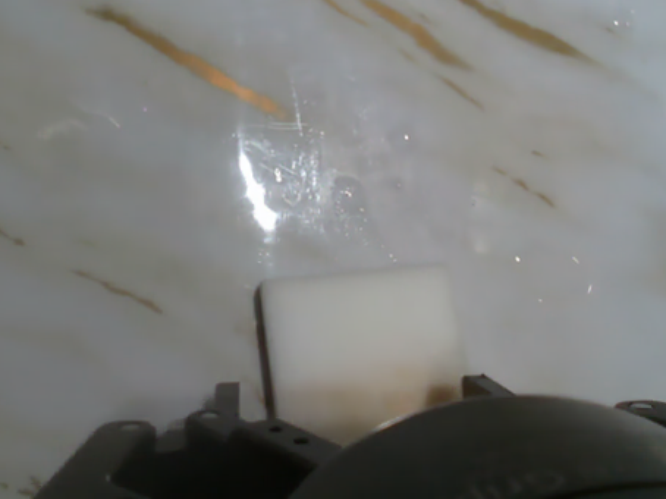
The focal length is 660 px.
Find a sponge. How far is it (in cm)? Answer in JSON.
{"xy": [364, 350], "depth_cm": 23.2}
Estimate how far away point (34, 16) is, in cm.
27.1
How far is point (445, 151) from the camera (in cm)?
26.7
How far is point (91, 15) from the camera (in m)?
0.27
